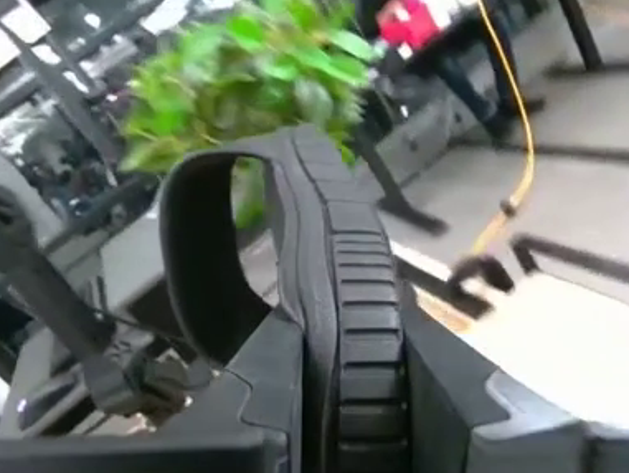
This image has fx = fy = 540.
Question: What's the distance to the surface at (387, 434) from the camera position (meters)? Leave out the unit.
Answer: 0.082

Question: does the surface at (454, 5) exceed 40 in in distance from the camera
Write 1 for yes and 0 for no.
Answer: 1

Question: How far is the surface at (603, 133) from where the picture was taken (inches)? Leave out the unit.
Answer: 97.0

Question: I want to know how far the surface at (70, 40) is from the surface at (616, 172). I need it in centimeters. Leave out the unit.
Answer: 312.2

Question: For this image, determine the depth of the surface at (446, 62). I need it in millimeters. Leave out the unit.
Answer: 3038

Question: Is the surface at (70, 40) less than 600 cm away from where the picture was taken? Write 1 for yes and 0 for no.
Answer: 1

